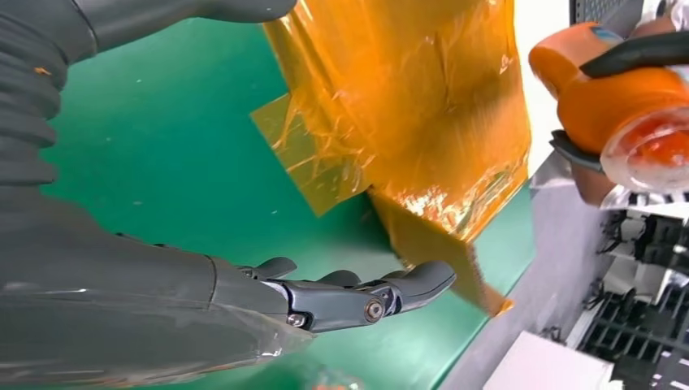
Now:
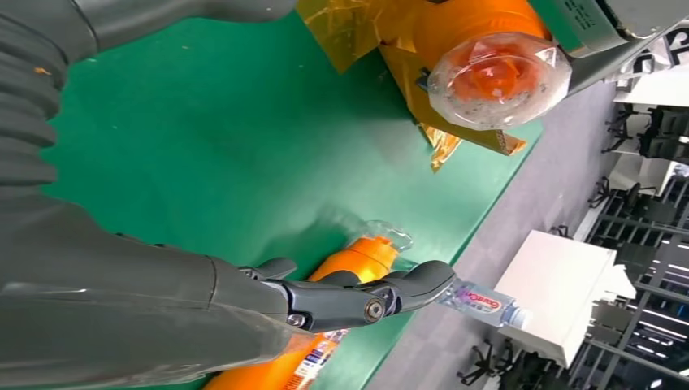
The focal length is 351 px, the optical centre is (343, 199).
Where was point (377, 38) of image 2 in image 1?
[365, 182]
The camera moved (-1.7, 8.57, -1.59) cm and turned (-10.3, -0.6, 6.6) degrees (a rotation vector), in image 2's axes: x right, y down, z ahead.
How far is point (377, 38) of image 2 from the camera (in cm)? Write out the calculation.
In image 1: (365, 182)
Lens distortion: small
Without the rotation = (365, 182) rotated by (10.3, 0.6, -6.6) degrees = (363, 115)
Parallax in y = 115 - 38 = 77 px
Pixels from centre = 115 - 199 = -84 px
Depth = (focal length · move down - pixels from centre · move ahead) / parallax = (351 · 8.57 - (-84) · (-1.59)) / 77 = (3008.07 - 133.56) / 77 = 2874.51 / 77 = 37.3 cm
